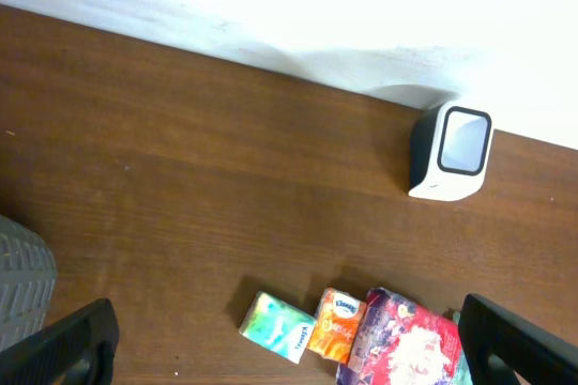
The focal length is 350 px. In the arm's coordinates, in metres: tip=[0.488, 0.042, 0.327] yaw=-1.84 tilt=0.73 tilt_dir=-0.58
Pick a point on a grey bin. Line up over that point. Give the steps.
Grey bin: pixel (1, 260)
Going straight down, the gripper lands at: (213, 284)
Offset right in the image ≈ -0.148 m
Offset up in the image ≈ 0.017 m
Image right, in the arm's axes = (cos(yaw), sin(yaw)) = (cos(-1.84), sin(-1.84)) = (-0.266, -0.964)
Image up, in the arm's axes = (-sin(yaw), cos(yaw)) = (0.964, -0.266)
Move = offset right * image right + offset up * image up = -0.148 * (-0.266, -0.964) + 0.017 * (0.964, -0.266) = (0.056, 0.138) m
Target = tip + move = (0.488, 0.042) + (0.056, 0.138) = (0.544, 0.180) m
Length of the move = sqrt(0.056^2 + 0.138^2) = 0.149 m
Lined up to begin with (within 0.02 m)? 0.149 >= 0.02, so no
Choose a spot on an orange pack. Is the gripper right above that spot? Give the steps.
Orange pack: pixel (340, 310)
Going straight down, the gripper lands at: (213, 284)
Offset right in the image ≈ 0.152 m
Offset up in the image ≈ -0.030 m
Image right, in the arm's axes = (cos(yaw), sin(yaw)) = (cos(-1.84), sin(-1.84)) = (-0.266, -0.964)
Image up, in the arm's axes = (-sin(yaw), cos(yaw)) = (0.964, -0.266)
Move = offset right * image right + offset up * image up = 0.152 * (-0.266, -0.964) + (-0.030) * (0.964, -0.266) = (-0.069, -0.139) m
Target = tip + move = (0.488, 0.042) + (-0.069, -0.139) = (0.419, -0.097) m
Length of the move = sqrt((-0.069)^2 + (-0.139)^2) = 0.155 m
Lined up (within 0.02 m)? 0.155 >= 0.02, so no
